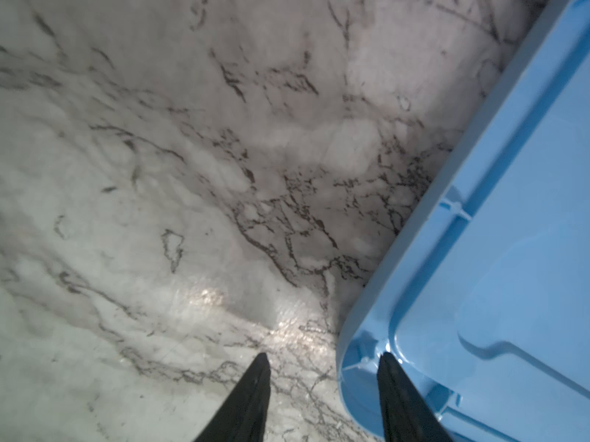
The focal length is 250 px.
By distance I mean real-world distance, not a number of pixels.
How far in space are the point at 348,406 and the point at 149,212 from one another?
105mm

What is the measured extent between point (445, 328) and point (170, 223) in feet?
0.39

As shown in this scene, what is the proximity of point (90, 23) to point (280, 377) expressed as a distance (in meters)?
0.14

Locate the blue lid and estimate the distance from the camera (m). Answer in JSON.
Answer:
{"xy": [533, 230], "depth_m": 0.089}

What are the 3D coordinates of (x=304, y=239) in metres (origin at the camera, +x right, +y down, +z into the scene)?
(0.005, 0.007, 0.099)

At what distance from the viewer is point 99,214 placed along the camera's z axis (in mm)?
98

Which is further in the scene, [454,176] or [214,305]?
[214,305]

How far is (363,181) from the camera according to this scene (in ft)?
0.30

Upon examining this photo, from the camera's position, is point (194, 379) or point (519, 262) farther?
point (194, 379)

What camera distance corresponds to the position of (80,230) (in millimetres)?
100

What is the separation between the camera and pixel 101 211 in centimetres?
9.8

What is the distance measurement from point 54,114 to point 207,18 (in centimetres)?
5.7

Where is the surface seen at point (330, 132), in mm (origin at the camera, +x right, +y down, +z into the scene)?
(13, -30, 89)

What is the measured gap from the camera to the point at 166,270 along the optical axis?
10.3 cm

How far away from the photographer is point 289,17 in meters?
0.08

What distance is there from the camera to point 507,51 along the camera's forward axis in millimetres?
80

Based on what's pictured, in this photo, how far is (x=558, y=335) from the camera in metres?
0.10
